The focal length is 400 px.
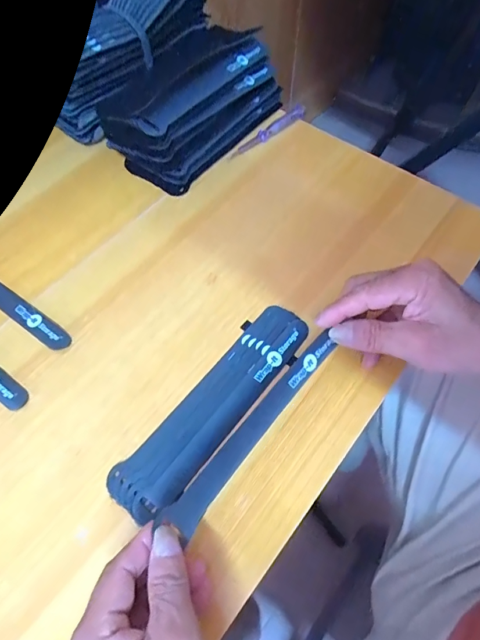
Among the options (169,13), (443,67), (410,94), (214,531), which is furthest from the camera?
(410,94)

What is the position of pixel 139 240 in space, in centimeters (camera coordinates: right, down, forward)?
(-9.8, -7.8, 39.4)

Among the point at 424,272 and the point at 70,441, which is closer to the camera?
the point at 424,272

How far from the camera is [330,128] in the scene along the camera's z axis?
3.647 feet

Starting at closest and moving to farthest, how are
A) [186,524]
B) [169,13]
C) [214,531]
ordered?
[186,524] → [214,531] → [169,13]

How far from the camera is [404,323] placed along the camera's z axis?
28.8cm

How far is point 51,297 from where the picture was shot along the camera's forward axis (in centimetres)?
37.8

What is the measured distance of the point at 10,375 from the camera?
343 mm

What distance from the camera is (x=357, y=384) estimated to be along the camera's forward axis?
32.9cm

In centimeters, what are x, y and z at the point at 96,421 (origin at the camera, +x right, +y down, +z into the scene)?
(-11.5, 8.1, 32.2)

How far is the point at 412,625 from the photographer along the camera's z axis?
1.081 feet

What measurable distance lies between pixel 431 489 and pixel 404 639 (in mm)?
122

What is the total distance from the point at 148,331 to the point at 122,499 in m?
0.135

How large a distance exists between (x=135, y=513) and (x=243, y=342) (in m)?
0.155

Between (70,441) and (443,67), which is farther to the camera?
(443,67)

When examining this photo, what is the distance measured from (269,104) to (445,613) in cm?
53.6

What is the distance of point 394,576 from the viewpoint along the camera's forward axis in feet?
1.215

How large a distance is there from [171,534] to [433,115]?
3.449ft

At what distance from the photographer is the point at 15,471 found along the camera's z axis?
305 mm

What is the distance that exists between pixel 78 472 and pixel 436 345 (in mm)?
274

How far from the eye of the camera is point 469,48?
70.2 cm

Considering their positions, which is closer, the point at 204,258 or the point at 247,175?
the point at 204,258

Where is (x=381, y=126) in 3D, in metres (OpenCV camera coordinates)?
(0.367, -0.503, 1.048)
